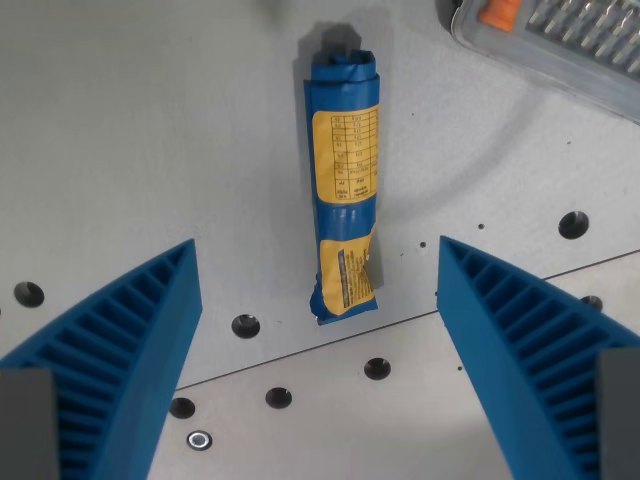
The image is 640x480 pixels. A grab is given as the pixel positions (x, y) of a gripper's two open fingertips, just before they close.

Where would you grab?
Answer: [[292, 193], [393, 188]]

